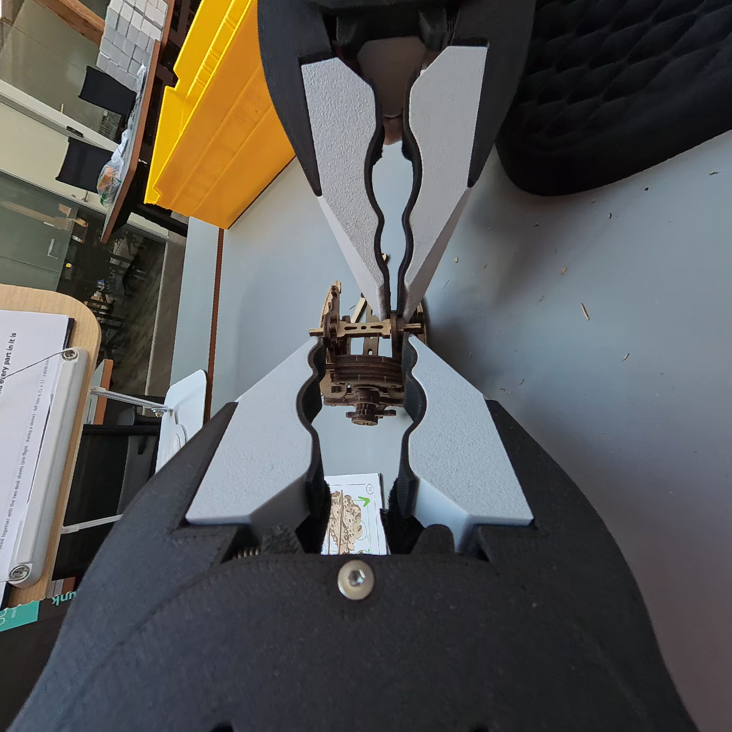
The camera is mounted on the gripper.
How far is it from the wooden model located at (366,370) over to the grey worktop located at (594,356)? Use inches. Number only.
Answer: 3.9
How far does the grey worktop located at (594,356) lie from the point of view of this shot? Use inches. Number only.
Answer: 5.3
From the camera, how far is the wooden model located at (366,370)? Use inches. Number only.
Answer: 5.3
Find the depth of the yellow bin located at (222,119). Use inches. Number only.
Answer: 12.0
how far away is the spot at (63,467) from the camera in this shot
Use inches. Number only.
Answer: 11.5
The spot at (336,702) — depth? Use inches. Number only.
Answer: 1.5
What is the Euclidean distance between the yellow bin located at (222,119) and the spot at (75,261)? Use inches. Number only.
Answer: 182.9
Is the spot at (521,397) or is the spot at (8,503) the farther one from the camera?
Answer: spot at (8,503)
